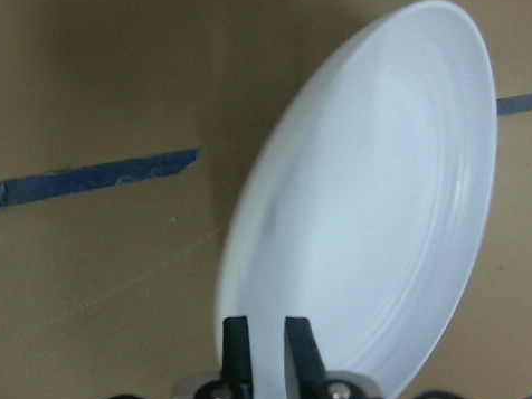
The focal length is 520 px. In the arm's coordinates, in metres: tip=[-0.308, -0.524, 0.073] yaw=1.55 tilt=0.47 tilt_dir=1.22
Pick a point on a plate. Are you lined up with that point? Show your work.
Plate: pixel (354, 236)
Spot straight below the gripper: (178, 255)
Gap right in the picture ≈ 0.091 m
Gap up in the picture ≈ -0.006 m, ignoring height (the point only appears above the landing spot because of the viewpoint)
Picture right, in the arm's axes = (cos(yaw), sin(yaw)) = (cos(1.55), sin(1.55)) = (0.021, 1.000)
Picture up, in the arm's axes = (-sin(yaw), cos(yaw)) = (-1.000, 0.021)
Move = gap right × picture right + gap up × picture up = 0.091 × (0.021, 1.000) + (-0.006) × (-1.000, 0.021) = (0.008, 0.091) m
New position = tip + move = (-0.308, -0.524) + (0.008, 0.091) = (-0.300, -0.433) m
Length of the move = √(0.008² + 0.091²) = 0.091 m
Lined up (within 0.02 m)? 0.091 ≥ 0.02, so no
